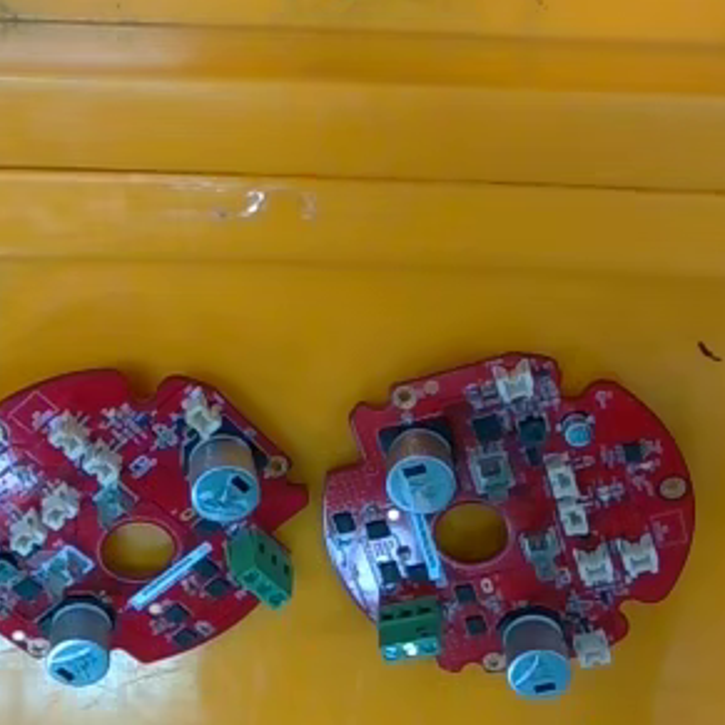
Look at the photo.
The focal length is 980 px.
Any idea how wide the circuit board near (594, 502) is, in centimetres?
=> about 9.1cm
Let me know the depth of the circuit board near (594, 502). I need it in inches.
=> about 9.4in
